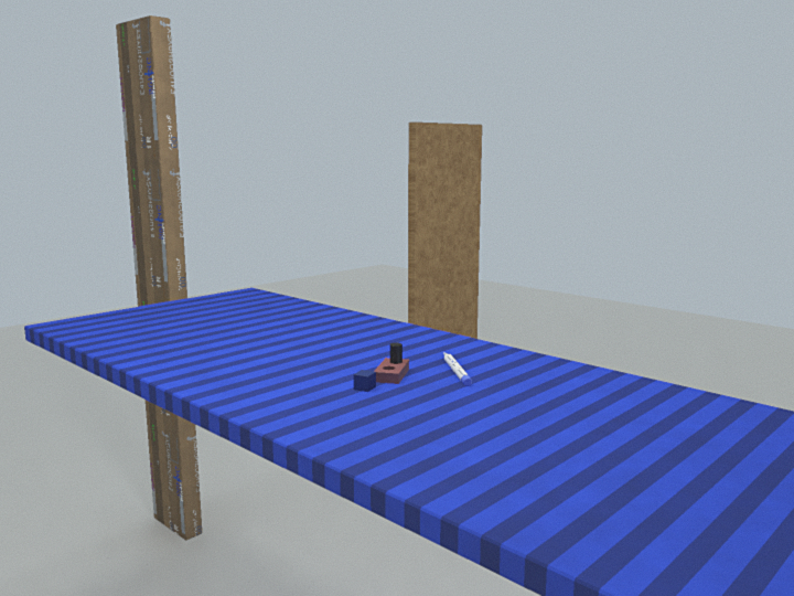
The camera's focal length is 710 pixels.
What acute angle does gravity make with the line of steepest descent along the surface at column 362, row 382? 0 deg
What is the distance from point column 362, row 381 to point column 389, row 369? 74 mm
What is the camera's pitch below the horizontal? 12 deg
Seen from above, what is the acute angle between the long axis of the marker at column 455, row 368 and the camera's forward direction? 9 deg
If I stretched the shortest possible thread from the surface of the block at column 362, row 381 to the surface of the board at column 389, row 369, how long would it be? 18 mm
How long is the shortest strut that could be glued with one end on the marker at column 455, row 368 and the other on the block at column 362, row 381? 120 mm
